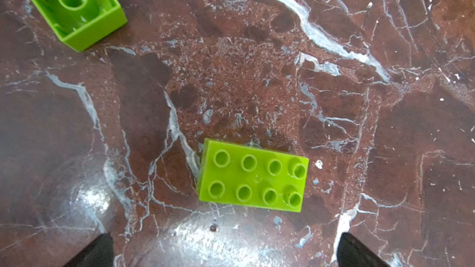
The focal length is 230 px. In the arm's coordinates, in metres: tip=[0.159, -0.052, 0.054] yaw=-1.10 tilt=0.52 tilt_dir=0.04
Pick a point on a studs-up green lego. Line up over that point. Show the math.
Studs-up green lego: pixel (252, 181)
Spot straight below the gripper: (203, 203)
Gap right in the picture ≈ 0.027 m
Gap up in the picture ≈ 0.017 m
Picture right, in the arm's axes = (cos(yaw), sin(yaw)) = (cos(-1.10), sin(-1.10)) = (0.454, -0.891)
Picture up, in the arm's axes = (-sin(yaw), cos(yaw)) = (0.891, 0.454)
Move = gap right × picture right + gap up × picture up = 0.027 × (0.454, -0.891) + 0.017 × (0.891, 0.454) = (0.027, -0.016) m
Goal = tip + move = (0.159, -0.052) + (0.027, -0.016) = (0.186, -0.068) m
Distance to move = √(0.027² + (-0.016)²) = 0.031 m
Lined up to begin with (within 0.02 m)? 0.031 ≥ 0.02, so no
